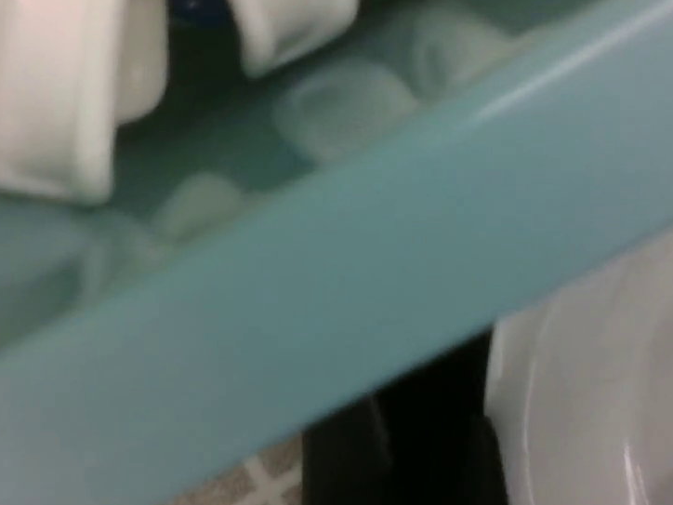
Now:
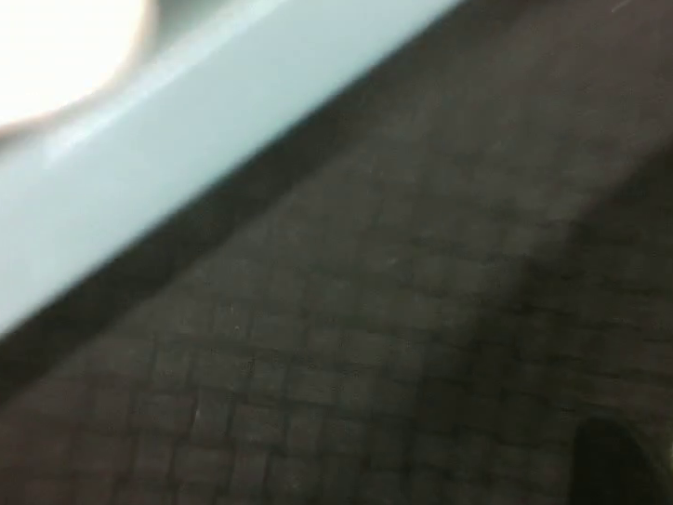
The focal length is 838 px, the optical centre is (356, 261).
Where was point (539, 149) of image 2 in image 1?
out of view
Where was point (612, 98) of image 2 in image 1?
out of view
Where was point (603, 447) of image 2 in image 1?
on the gripper
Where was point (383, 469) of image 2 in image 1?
out of view
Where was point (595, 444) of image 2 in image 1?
on the gripper
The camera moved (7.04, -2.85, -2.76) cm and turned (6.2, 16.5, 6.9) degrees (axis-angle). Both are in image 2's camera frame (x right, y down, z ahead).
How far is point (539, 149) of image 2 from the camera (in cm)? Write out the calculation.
Same point in image 1: out of view, so can't triangulate
Estimated depth ≈ 19.1 cm
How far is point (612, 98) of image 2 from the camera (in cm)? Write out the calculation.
Same point in image 1: out of view, so can't triangulate
Estimated depth ≈ 19.4 cm
